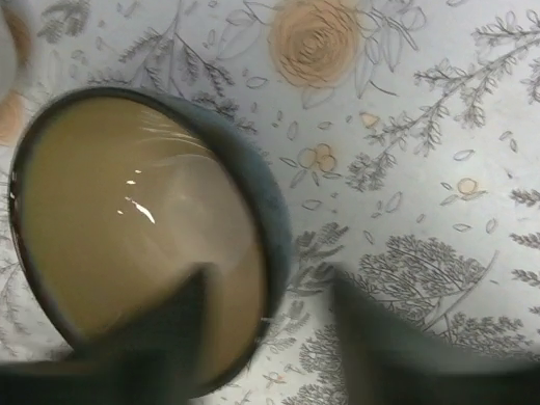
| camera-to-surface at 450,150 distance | 196 mm |
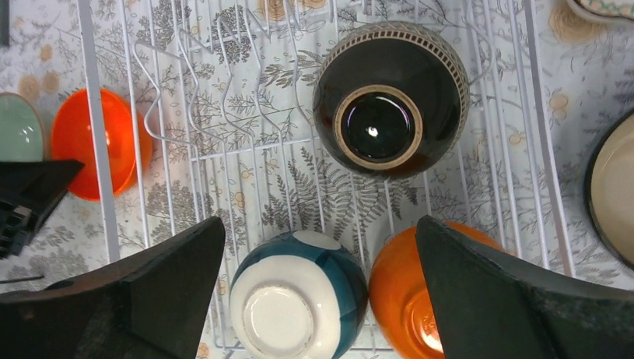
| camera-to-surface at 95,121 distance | 257 mm |
